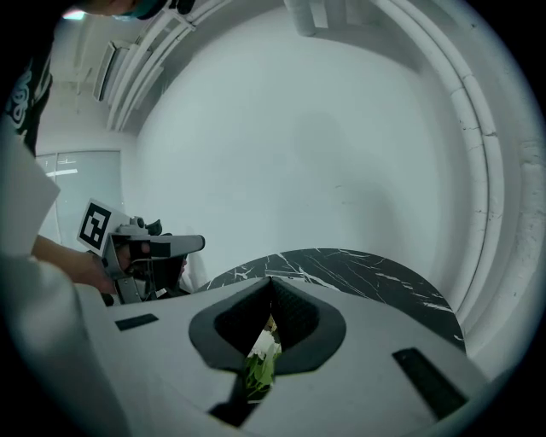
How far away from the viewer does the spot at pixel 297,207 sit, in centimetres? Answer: around 62.1 centimetres
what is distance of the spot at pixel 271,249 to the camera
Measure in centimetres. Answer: around 72.6 centimetres
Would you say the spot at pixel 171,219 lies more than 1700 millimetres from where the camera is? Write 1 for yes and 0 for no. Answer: 0
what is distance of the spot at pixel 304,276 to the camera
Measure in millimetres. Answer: around 433 millimetres
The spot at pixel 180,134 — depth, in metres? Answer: around 0.864 metres
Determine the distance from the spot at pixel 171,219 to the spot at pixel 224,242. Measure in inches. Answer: around 31.7 inches
